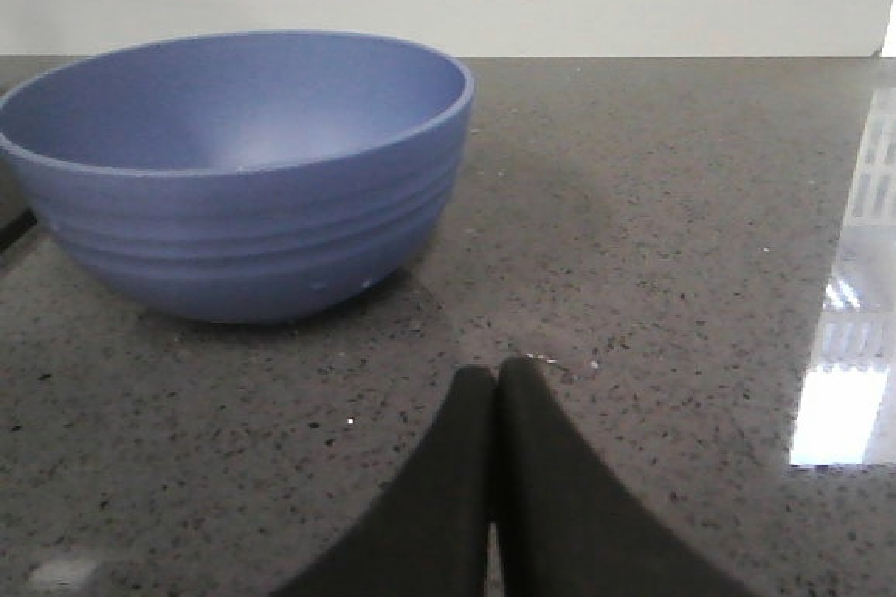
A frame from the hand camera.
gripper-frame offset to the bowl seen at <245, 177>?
left by 64 millimetres, up by 12 millimetres, forward by 84 millimetres
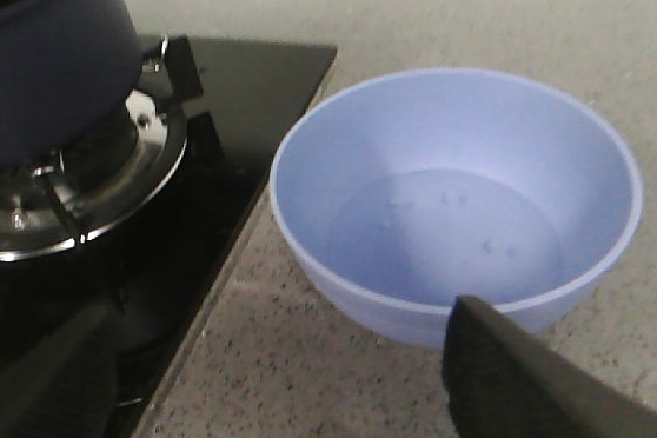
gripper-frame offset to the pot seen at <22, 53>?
left by 120 millimetres, up by 33 millimetres, forward by 178 millimetres
